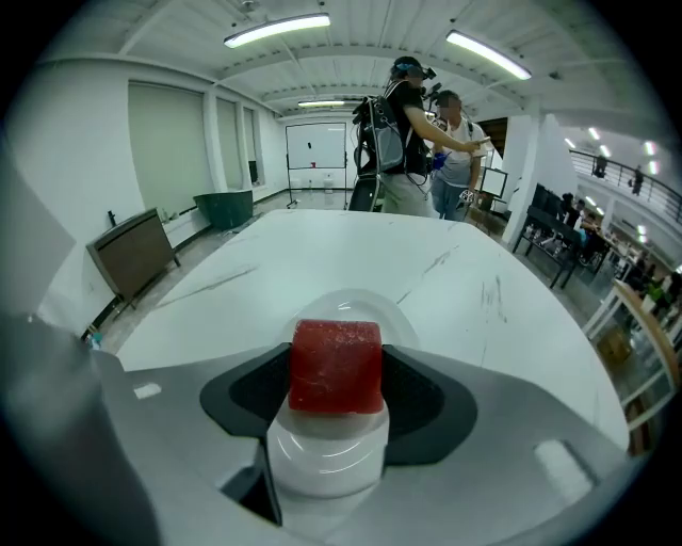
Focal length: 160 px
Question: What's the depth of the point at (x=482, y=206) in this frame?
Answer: 3.014 m.

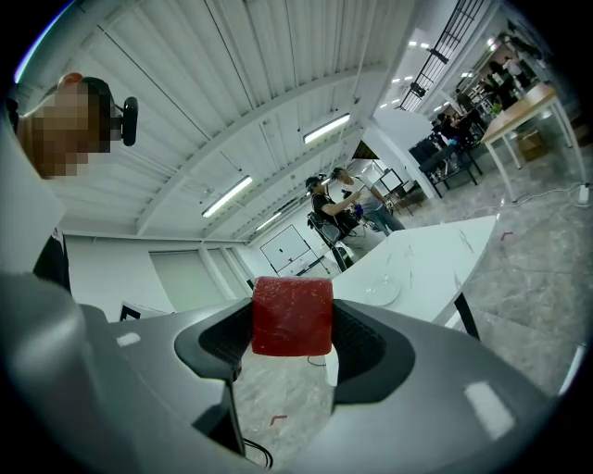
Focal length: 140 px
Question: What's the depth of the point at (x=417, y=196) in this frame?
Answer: 3.188 m.

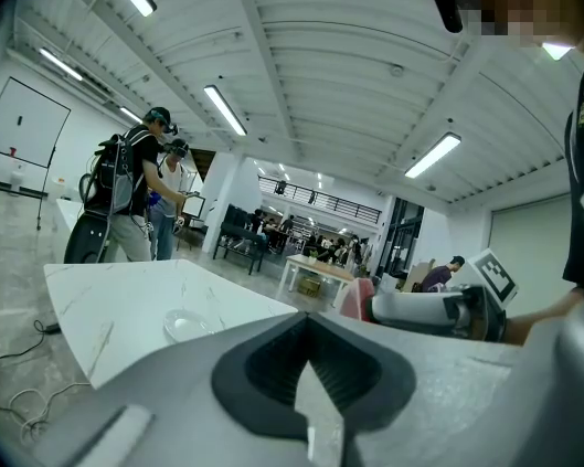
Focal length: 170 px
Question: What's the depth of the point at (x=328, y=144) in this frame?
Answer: 2.937 m.

